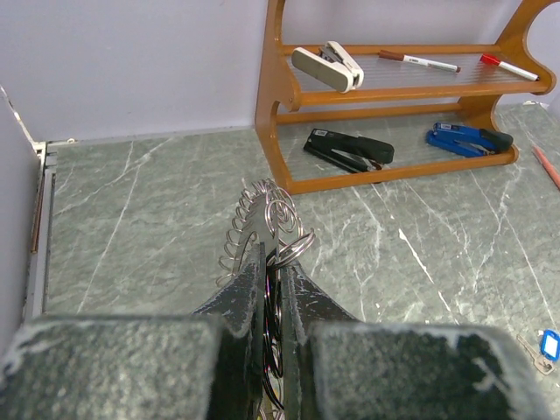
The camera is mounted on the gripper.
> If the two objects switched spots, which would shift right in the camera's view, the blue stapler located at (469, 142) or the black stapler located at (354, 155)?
the black stapler
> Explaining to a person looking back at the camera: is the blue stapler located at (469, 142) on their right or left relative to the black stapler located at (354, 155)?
left
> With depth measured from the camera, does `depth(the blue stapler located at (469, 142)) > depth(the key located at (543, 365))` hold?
yes
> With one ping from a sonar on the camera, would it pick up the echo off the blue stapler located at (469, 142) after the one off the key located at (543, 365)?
yes
